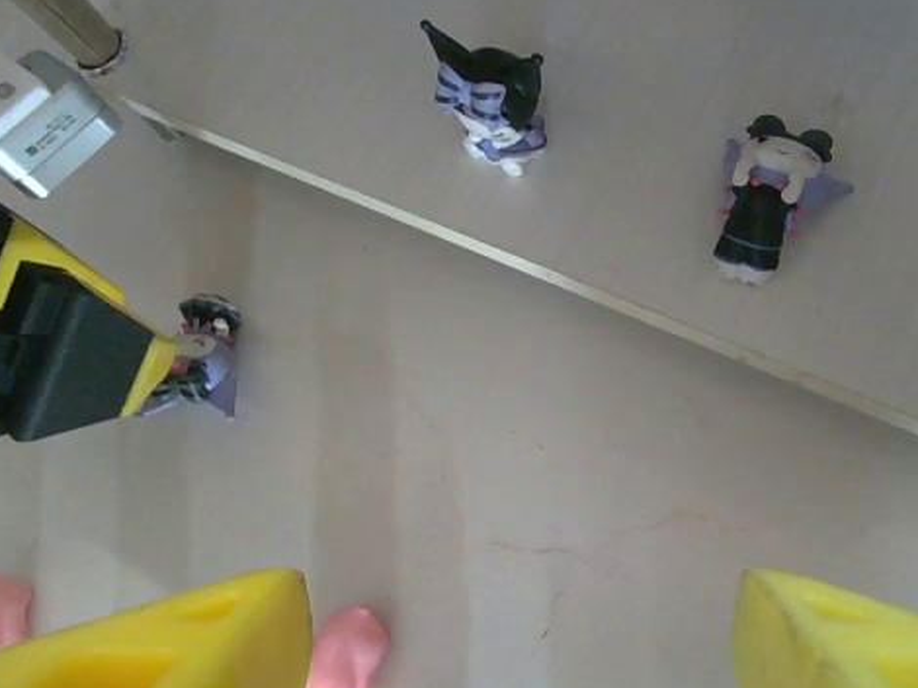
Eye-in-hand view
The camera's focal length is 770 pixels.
Across the image, toward the figurine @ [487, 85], which way does the pink pig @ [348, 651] need to go? Left or right? Answer: right
With the pink pig as the fixed target, is the figurine moved down or up in the image? Answer: down
Does forward motion of 40cm put the gripper's fingertips on the far side of the point level with the figurine? Yes or no? Answer: Yes.
